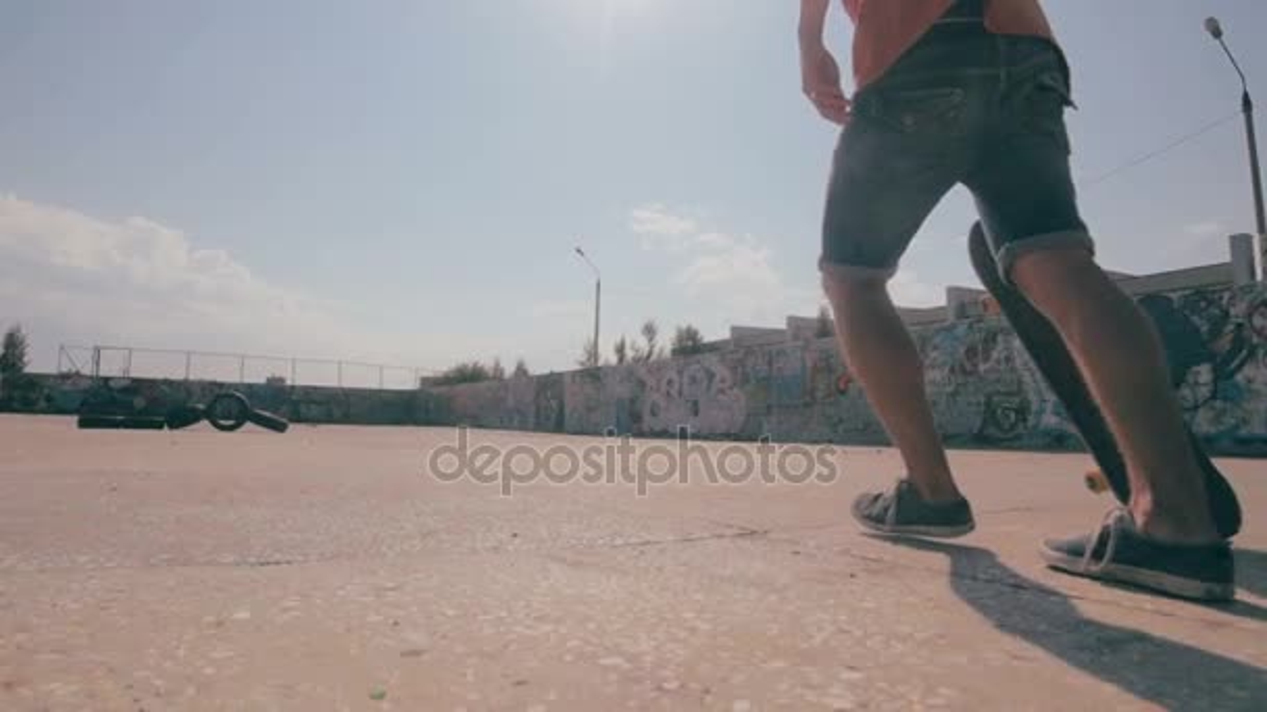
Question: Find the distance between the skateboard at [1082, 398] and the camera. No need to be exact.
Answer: The skateboard at [1082, 398] is at a depth of 152cm.

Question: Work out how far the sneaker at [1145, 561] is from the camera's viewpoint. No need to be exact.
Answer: The sneaker at [1145, 561] lies at roughly 121cm from the camera.

